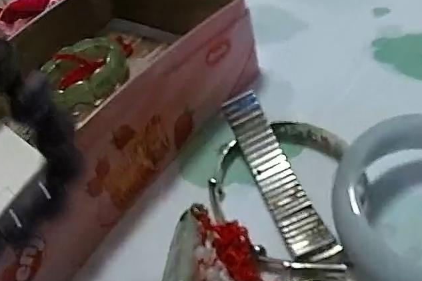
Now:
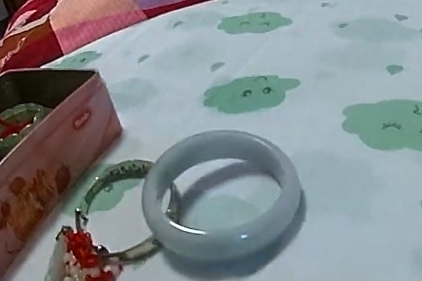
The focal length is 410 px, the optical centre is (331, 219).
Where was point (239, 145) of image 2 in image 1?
out of view
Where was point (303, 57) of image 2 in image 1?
out of view
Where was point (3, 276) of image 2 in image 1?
[92, 257]
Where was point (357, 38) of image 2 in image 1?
out of view
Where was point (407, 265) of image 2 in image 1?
out of view
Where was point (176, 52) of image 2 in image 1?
out of view
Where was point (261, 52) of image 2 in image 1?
out of view
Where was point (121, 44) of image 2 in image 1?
out of view
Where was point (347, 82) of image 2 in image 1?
out of view
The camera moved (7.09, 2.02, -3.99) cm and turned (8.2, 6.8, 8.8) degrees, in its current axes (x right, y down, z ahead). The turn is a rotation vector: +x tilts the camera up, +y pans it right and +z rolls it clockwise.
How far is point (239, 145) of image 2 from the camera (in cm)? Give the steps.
Same point in image 1: out of view, so can't triangulate
Depth by eye: about 19.2 cm
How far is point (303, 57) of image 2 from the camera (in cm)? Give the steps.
Same point in image 1: out of view, so can't triangulate
Depth by eye: about 27.4 cm
